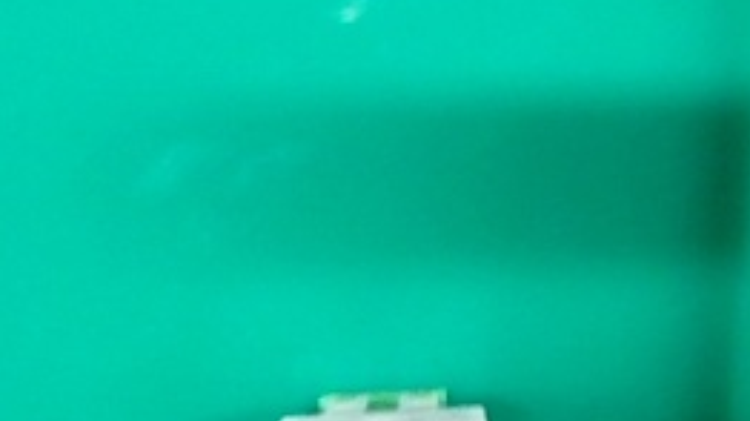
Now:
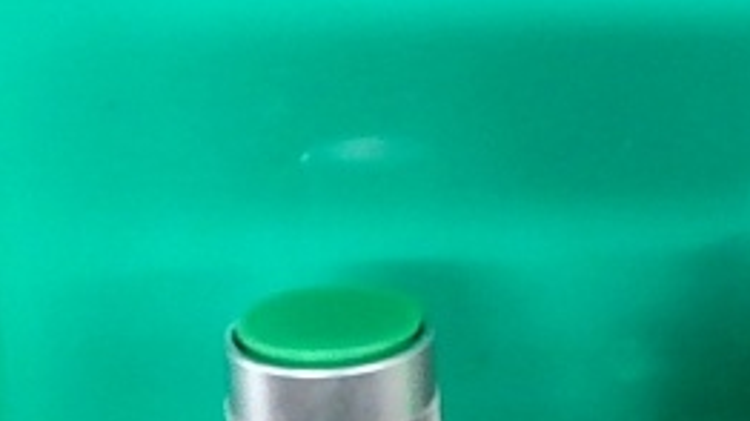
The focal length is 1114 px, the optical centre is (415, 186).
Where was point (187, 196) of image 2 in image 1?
out of view
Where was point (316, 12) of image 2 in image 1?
out of view
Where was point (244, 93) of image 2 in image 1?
out of view
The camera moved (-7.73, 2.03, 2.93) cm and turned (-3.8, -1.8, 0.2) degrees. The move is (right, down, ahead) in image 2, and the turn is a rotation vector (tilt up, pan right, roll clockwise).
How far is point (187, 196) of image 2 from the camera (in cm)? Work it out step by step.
In image 1: out of view, so can't triangulate
Estimated depth ≈ 18.2 cm
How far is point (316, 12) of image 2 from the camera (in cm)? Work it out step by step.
In image 1: out of view, so can't triangulate
Estimated depth ≈ 17.3 cm
